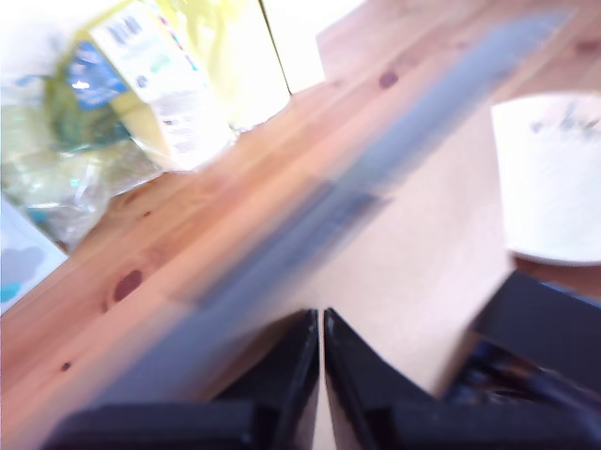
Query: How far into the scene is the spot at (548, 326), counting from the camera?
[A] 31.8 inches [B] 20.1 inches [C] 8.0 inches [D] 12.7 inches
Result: [C] 8.0 inches
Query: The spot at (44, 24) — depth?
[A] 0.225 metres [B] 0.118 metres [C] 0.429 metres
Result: [C] 0.429 metres
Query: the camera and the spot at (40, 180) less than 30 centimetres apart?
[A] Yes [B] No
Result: [B] No
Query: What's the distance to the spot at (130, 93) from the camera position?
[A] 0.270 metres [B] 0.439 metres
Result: [B] 0.439 metres
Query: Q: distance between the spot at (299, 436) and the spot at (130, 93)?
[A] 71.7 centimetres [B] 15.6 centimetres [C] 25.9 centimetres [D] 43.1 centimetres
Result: [D] 43.1 centimetres
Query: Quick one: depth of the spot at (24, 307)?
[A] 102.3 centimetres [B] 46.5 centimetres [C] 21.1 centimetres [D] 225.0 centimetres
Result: [B] 46.5 centimetres
